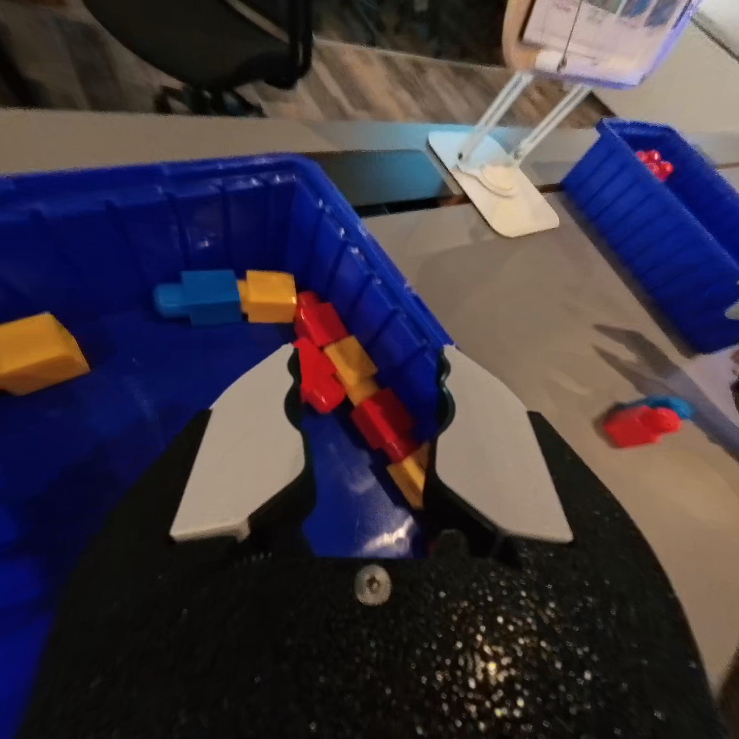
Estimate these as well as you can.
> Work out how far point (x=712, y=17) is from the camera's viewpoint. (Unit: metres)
2.64 metres
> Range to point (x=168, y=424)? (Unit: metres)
0.22 metres
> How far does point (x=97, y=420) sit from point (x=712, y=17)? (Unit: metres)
4.97 metres
